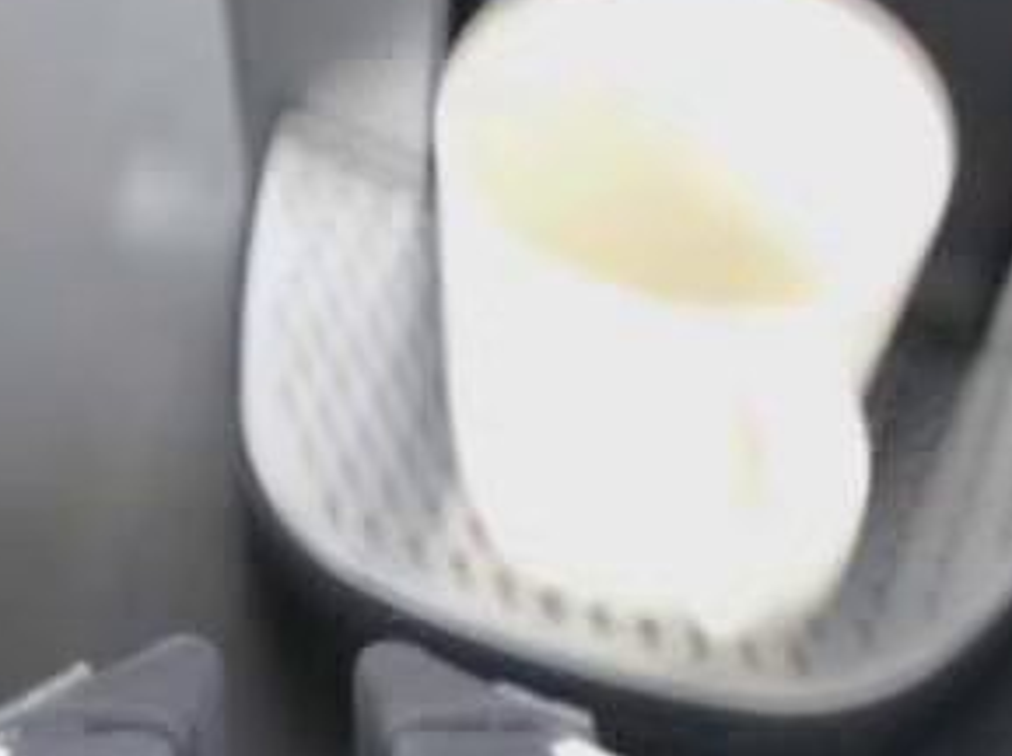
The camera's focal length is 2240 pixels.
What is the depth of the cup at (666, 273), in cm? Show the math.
Real size ~ 7.4 cm
Edges: (439, 213), (892, 333)
Size in the image = sqrt((892 - 439)**2 + (333 - 213)**2) = 469 px
Depth = focal length * real size / size in the image = 2240 * 7.4 / 469 = 35.3 cm
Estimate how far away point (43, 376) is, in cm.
49.6
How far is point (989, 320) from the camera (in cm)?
43.1
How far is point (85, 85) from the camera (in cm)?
54.4
